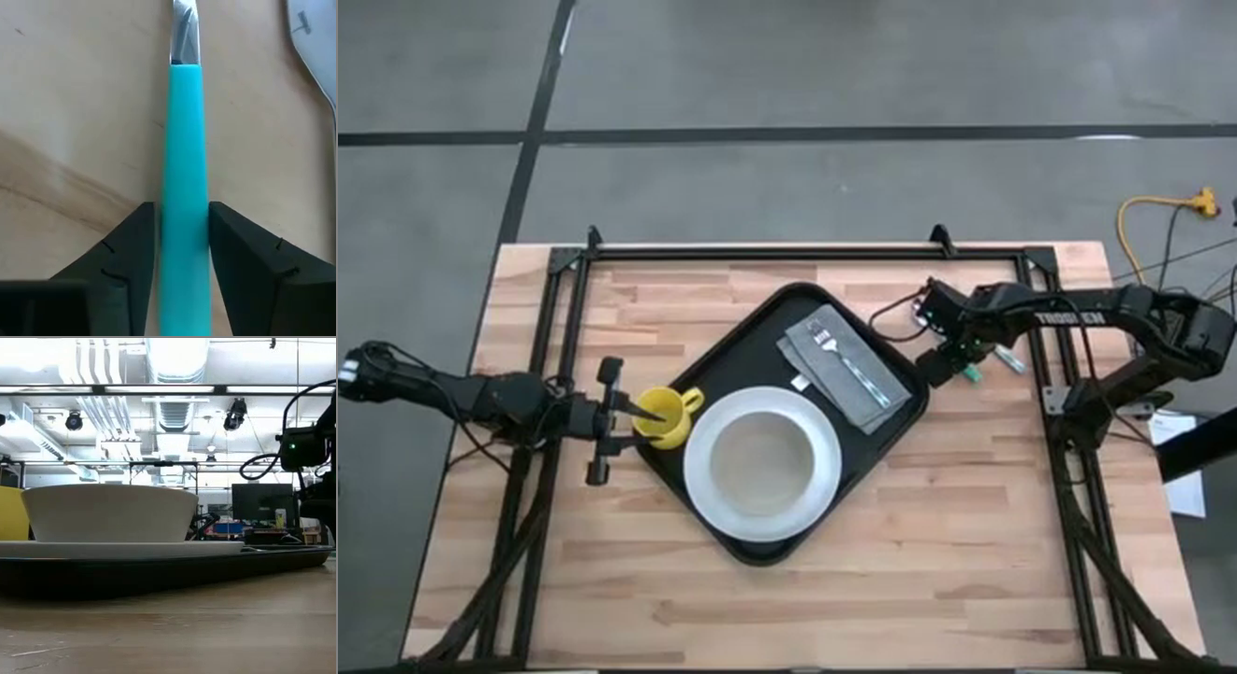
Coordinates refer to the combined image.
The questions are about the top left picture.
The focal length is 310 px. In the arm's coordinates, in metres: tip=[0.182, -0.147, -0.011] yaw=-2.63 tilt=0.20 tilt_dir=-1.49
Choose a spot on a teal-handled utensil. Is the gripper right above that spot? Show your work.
Teal-handled utensil: pixel (183, 177)
Spot straight below the gripper: (188, 217)
Offset right in the image ≈ -0.003 m
Offset up in the image ≈ 0.015 m
Image right, in the arm's axes = (cos(yaw), sin(yaw)) = (cos(-2.63), sin(-2.63)) = (-0.872, -0.490)
Image up, in the arm's axes = (-sin(yaw), cos(yaw)) = (0.490, -0.872)
Move = offset right · image right + offset up · image up = -0.003 · (-0.872, -0.490) + 0.015 · (0.490, -0.872) = (0.010, -0.012) m
Goal = tip + move = (0.182, -0.147) + (0.010, -0.012) = (0.192, -0.159) m
Distance to move = √(0.010² + (-0.012)²) = 0.016 m
Lined up (within 0.02 m)? 0.016 < 0.02, so yes
